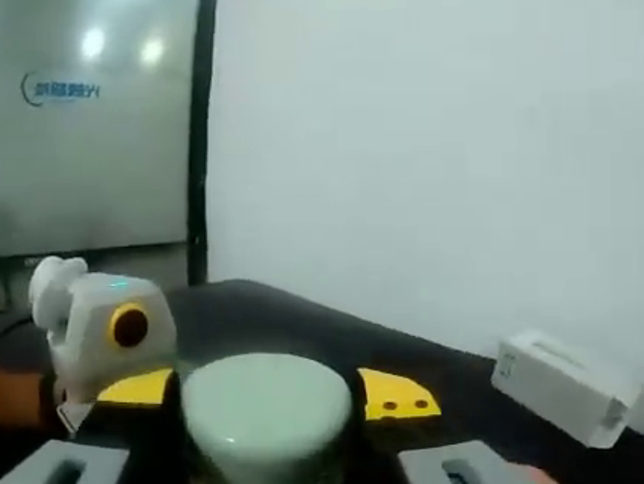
> What is the depth value of the point at (9, 236)?
A. 1.09 metres
B. 0.26 metres
C. 0.13 metres
D. 0.53 metres
D
> What is the depth value of the point at (498, 313)?
A. 0.42 metres
B. 1.41 metres
C. 2.60 metres
D. 0.77 metres
A
> What is the depth value of the black table @ (289, 306)?
A. 0.34 metres
B. 2.24 metres
C. 1.19 metres
D. 0.64 metres
D
> What is the depth value of the point at (452, 224)?
A. 3.18 metres
B. 0.46 metres
C. 1.67 metres
D. 0.87 metres
B
> What is the depth value of the point at (14, 226)?
A. 0.27 metres
B. 0.54 metres
C. 0.38 metres
B
